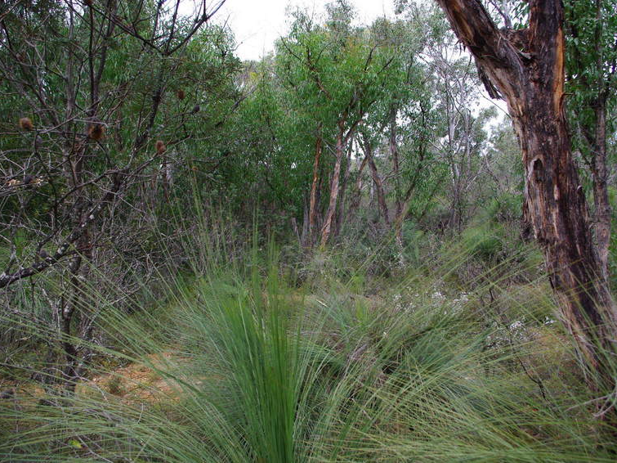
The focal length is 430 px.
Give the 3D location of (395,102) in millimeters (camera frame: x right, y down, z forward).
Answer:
(2005, -2976, 9973)

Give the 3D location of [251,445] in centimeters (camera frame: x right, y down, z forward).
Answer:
(-18, 69, 140)

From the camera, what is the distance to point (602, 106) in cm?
380

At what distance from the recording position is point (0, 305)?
2.28 metres

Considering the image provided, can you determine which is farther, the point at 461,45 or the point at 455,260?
the point at 461,45

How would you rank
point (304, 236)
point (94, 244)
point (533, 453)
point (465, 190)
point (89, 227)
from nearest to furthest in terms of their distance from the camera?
1. point (533, 453)
2. point (94, 244)
3. point (89, 227)
4. point (304, 236)
5. point (465, 190)

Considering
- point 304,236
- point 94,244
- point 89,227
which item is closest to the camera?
point 94,244

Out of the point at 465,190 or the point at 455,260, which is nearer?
the point at 455,260

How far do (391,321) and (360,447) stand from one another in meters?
0.86

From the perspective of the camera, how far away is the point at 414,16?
12.7 meters

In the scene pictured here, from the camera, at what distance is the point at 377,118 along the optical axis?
33.0 ft

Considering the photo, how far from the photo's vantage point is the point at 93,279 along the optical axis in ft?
8.65

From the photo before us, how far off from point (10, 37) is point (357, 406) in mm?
3034

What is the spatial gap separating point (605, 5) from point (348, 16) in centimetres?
895

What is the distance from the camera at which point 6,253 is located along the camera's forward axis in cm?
301

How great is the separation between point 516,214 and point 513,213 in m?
0.10

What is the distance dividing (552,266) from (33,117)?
405 centimetres

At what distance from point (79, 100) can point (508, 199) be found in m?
7.49

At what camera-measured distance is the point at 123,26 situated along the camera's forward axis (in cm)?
231

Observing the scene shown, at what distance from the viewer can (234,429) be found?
62.0 inches

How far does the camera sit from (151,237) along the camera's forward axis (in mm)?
3530

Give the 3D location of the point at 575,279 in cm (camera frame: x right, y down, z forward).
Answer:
(131, 23, 210)

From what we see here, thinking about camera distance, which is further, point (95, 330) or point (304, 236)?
point (304, 236)
